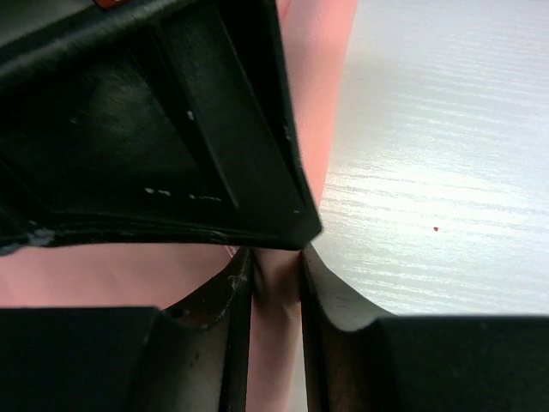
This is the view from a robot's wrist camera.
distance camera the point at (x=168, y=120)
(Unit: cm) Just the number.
7.2
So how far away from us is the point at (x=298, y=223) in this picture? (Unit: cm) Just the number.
10.2
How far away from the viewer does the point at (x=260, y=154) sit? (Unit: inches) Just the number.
3.4
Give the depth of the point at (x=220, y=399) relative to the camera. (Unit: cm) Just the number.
7.3
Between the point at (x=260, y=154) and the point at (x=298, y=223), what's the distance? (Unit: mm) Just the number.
27
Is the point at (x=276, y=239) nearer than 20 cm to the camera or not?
yes
